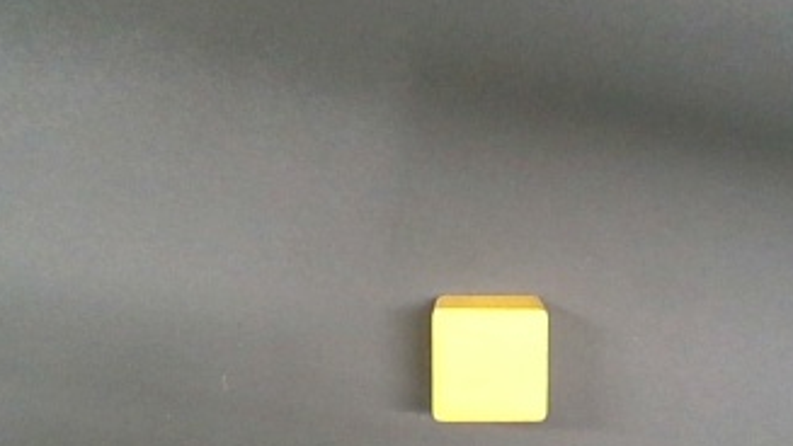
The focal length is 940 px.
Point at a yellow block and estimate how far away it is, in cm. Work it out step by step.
Location: (486, 340)
Edge pixels: (489, 296), (489, 420)
Size in pixels = 420 - 296 = 124 px
Physical size ≈ 5.4 cm
Depth = focal length × physical size / size in pixels = 940 × 5.4 / 124 = 40.9 cm
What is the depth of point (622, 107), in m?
0.445
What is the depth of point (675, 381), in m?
0.460
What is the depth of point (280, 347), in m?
0.459
